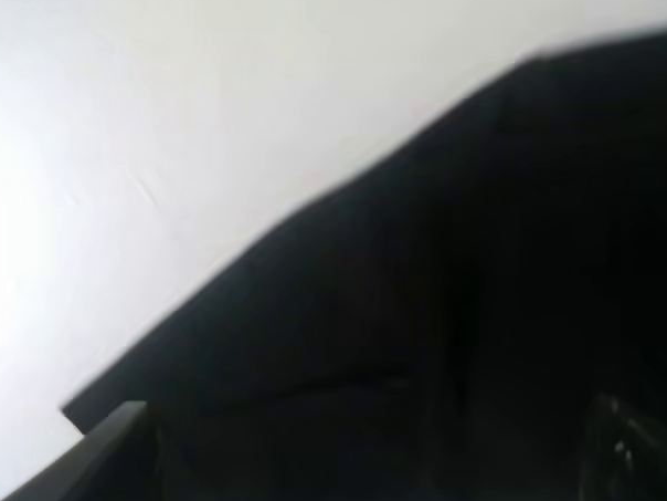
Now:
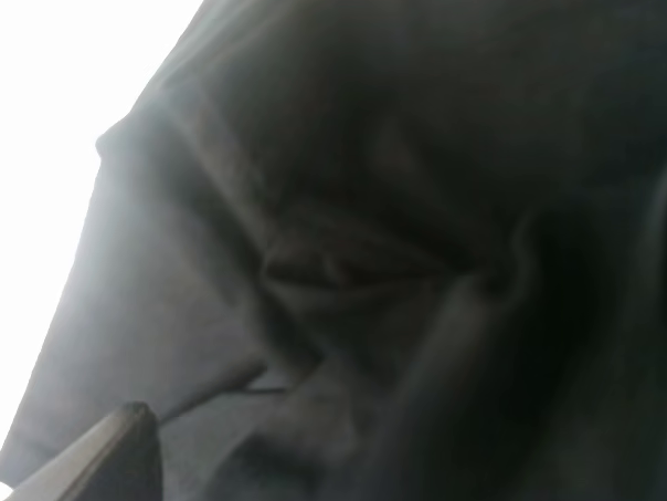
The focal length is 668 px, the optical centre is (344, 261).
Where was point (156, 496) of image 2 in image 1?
on the gripper
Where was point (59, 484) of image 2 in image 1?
on the gripper
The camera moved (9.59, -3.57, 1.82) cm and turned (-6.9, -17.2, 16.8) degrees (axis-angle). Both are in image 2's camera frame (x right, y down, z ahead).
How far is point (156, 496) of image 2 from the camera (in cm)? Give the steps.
Same point in image 1: it moves with the camera, so can't triangulate
Depth ≈ 12.0 cm
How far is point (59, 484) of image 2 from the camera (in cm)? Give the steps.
Same point in image 1: it moves with the camera, so can't triangulate
Depth ≈ 9.2 cm
